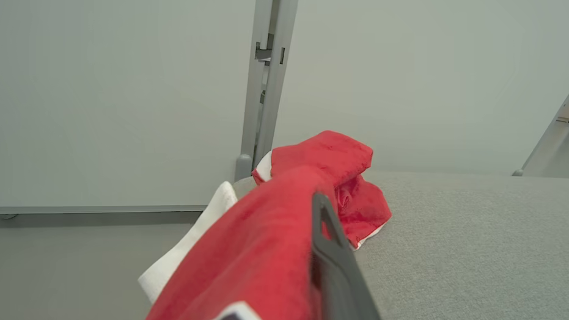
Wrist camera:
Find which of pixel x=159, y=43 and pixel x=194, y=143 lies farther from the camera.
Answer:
Pixel x=194, y=143
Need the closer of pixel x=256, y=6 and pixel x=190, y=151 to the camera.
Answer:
Pixel x=256, y=6
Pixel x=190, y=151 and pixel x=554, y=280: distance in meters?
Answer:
Roughly 0.709 meters
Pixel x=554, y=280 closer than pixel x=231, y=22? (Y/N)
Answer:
Y
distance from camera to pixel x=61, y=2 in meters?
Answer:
Roughly 0.540 meters
